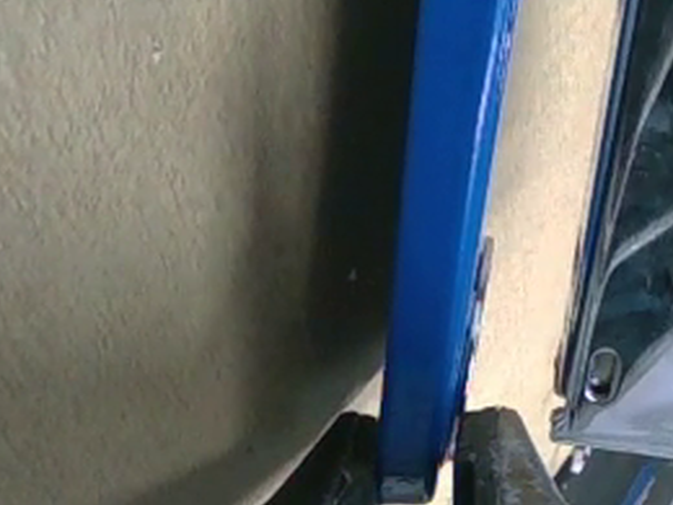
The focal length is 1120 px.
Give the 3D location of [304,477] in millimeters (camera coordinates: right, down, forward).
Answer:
(-3, 23, 116)

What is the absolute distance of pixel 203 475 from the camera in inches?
5.31

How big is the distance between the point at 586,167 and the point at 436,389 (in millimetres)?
79

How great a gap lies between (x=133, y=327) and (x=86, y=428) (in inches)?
0.43

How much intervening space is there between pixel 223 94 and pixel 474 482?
47 millimetres

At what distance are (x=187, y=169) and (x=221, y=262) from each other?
0.015m

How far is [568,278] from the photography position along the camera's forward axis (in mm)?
210

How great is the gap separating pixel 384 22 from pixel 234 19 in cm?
2.5

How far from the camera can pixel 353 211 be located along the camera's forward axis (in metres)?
0.136

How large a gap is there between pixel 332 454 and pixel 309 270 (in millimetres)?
23

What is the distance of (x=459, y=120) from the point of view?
113mm

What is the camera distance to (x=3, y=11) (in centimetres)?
8.4

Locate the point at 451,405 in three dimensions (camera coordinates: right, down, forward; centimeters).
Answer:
(1.4, 1.8, 13.0)

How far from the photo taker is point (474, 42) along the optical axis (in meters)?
0.108

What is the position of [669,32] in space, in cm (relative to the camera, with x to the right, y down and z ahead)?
(5.3, -3.5, 17.2)

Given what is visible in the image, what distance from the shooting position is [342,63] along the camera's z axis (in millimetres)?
120

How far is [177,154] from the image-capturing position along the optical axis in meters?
0.106

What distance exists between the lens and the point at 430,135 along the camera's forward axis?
11.4 cm
